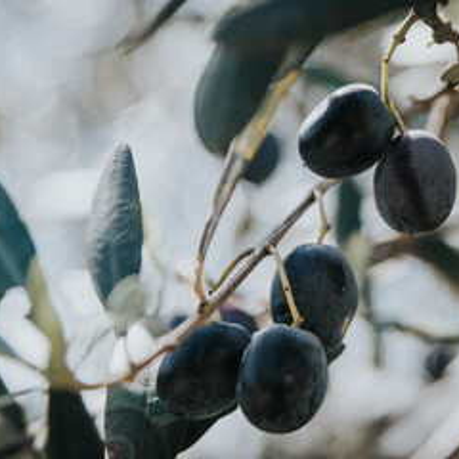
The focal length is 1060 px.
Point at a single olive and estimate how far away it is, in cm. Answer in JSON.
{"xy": [318, 291], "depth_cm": 19.8}
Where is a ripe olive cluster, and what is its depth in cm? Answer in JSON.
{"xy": [268, 352], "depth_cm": 18.2}
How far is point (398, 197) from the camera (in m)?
0.20
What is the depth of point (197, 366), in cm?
18.5
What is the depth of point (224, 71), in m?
0.16
